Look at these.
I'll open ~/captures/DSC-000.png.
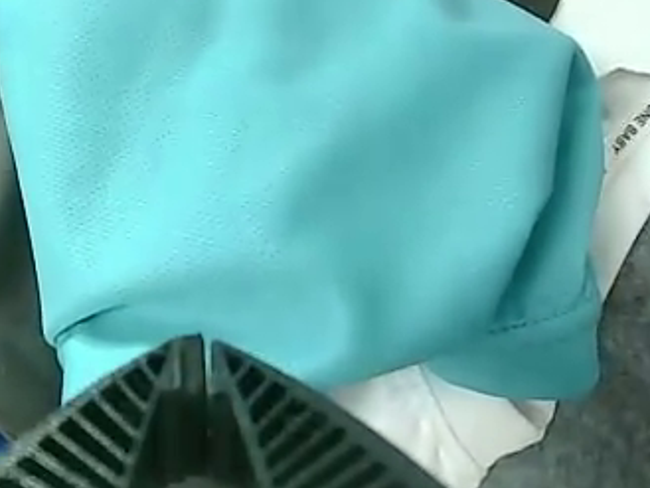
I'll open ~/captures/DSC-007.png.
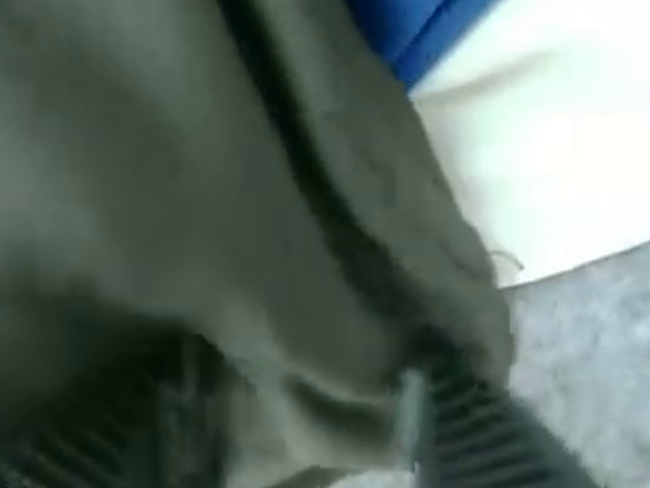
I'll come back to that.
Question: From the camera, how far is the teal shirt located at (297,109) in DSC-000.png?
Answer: 21.3 cm

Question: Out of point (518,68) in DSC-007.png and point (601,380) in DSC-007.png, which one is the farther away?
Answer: point (601,380) in DSC-007.png

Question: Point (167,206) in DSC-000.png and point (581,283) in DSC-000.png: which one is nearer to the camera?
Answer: point (167,206) in DSC-000.png

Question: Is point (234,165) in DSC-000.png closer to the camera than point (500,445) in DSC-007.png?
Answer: no

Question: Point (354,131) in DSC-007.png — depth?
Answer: 10.7 cm

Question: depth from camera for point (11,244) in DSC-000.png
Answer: 23.2 cm

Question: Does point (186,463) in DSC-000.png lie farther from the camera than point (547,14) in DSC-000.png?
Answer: no

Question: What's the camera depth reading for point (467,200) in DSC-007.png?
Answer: 12.3 cm

